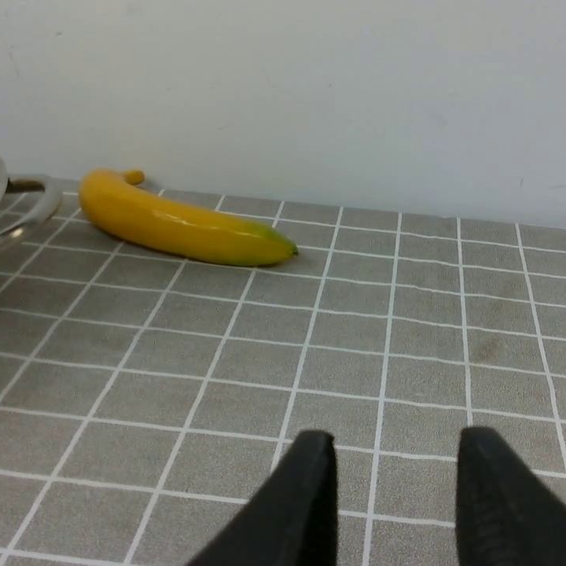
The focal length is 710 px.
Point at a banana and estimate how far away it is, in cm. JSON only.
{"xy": [187, 230], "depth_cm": 48.8}
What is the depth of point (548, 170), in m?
0.575
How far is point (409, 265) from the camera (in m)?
0.521
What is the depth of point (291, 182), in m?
0.597
